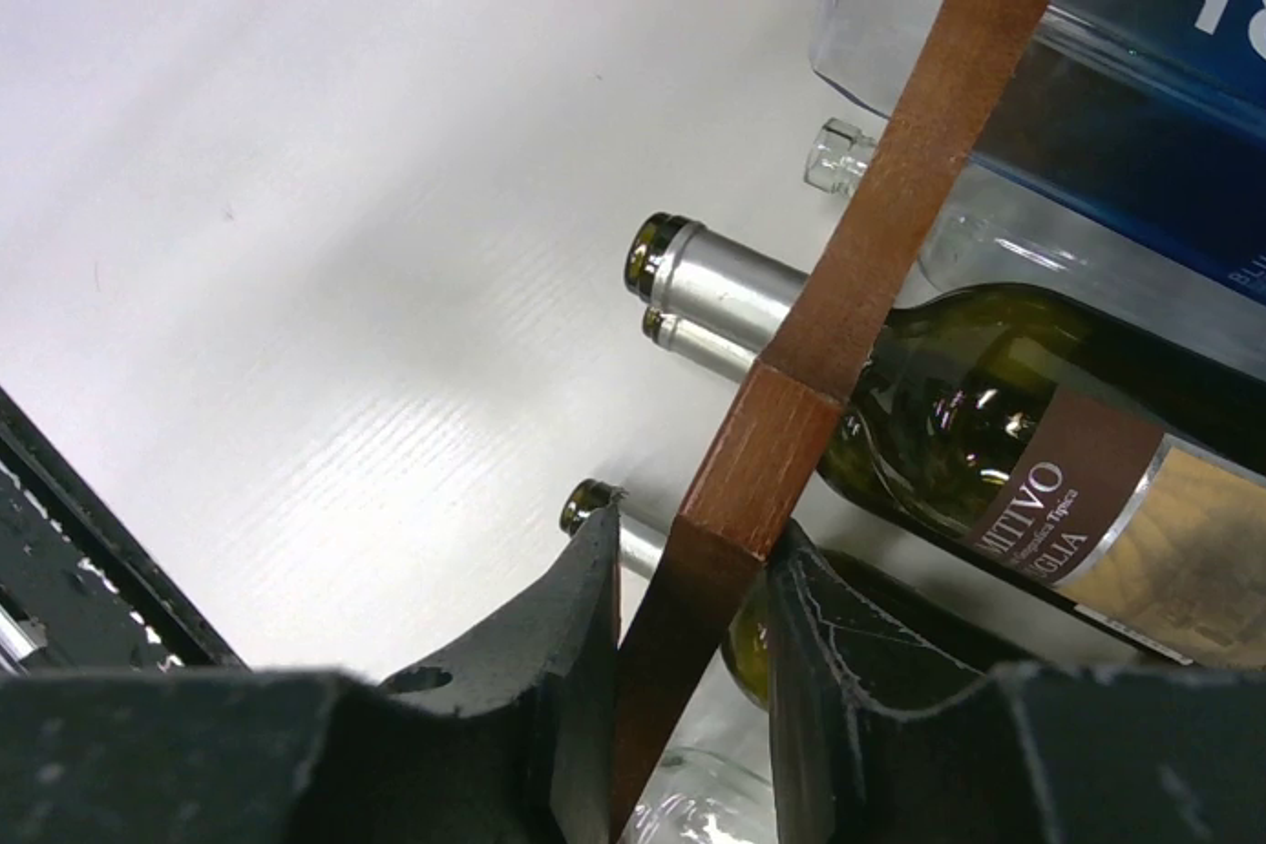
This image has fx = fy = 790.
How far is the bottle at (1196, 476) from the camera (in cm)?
20.4
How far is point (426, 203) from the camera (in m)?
0.394
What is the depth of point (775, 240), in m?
0.387
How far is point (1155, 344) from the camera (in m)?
0.204
